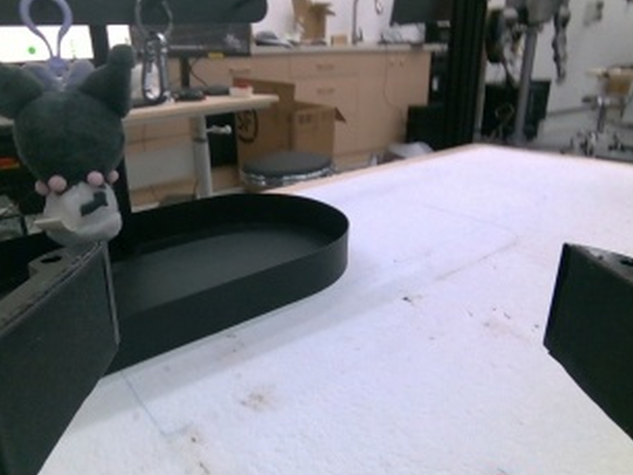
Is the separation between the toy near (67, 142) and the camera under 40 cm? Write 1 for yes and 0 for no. 1
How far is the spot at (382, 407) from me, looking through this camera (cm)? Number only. 20.5
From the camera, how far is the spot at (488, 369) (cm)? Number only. 23.0
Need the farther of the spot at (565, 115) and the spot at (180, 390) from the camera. spot at (565, 115)
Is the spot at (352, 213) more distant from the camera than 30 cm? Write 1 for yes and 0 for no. 1
